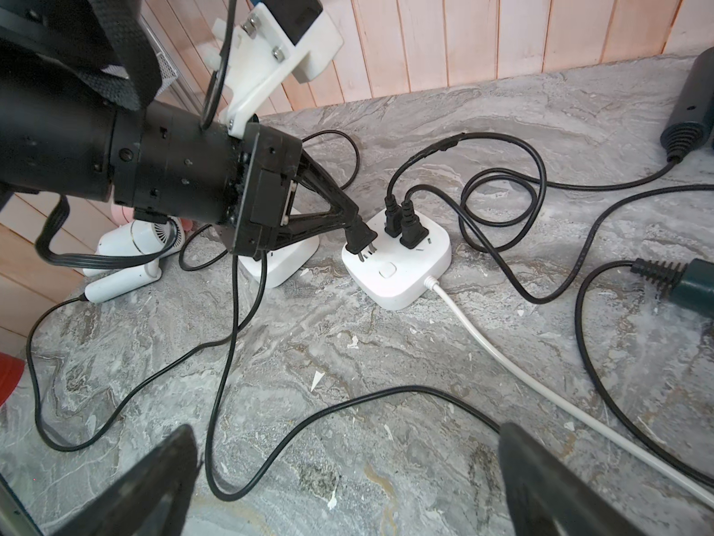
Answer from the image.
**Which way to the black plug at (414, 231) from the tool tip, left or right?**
Right!

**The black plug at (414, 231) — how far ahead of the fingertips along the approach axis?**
Approximately 0.23 metres.

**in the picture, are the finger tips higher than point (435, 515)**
Yes.

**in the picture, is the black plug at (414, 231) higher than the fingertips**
Yes.

